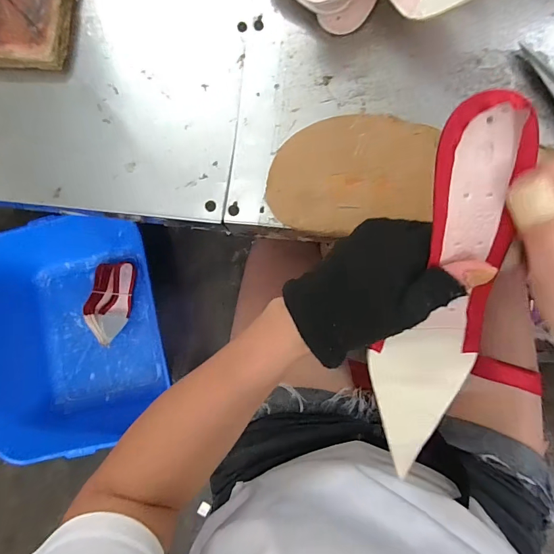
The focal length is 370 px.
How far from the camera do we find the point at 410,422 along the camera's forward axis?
0.843 feet

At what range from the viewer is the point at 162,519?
10.92 inches

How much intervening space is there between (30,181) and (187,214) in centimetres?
16.8

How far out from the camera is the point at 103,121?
368 mm

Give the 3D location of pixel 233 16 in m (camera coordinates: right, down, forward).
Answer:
(-0.041, -0.247, 0.350)

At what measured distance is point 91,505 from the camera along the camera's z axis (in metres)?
0.25

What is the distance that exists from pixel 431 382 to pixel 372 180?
168mm

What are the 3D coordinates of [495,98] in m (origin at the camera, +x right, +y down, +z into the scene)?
(0.103, -0.085, 0.176)

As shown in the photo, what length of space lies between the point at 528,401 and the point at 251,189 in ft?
1.30

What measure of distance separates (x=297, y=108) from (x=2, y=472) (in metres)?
1.49

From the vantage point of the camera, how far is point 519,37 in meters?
0.30

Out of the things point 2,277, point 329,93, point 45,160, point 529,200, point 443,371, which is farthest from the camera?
point 2,277

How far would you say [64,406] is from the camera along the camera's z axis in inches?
42.60

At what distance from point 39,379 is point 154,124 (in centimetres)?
103.8

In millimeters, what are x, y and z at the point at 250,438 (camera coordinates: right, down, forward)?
(-30, 182, 424)

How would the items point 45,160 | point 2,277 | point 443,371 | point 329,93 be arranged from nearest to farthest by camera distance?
point 443,371 → point 329,93 → point 45,160 → point 2,277

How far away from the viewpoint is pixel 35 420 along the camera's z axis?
3.438 ft

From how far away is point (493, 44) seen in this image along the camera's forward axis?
30.5cm

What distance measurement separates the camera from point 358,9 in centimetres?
31.9

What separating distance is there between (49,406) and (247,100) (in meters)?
1.11

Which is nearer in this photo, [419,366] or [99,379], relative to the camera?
[419,366]

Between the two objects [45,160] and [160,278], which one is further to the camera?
[160,278]
